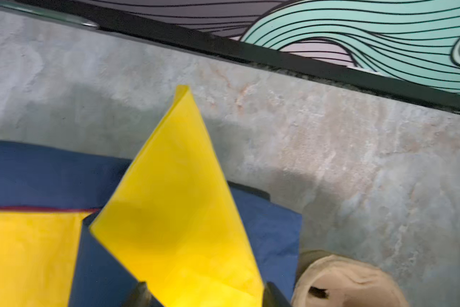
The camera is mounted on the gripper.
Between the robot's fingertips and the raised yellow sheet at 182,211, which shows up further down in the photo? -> The robot's fingertips.
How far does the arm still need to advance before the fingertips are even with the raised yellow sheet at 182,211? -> Roughly 47 millimeters.
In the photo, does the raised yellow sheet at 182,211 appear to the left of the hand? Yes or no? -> Yes.
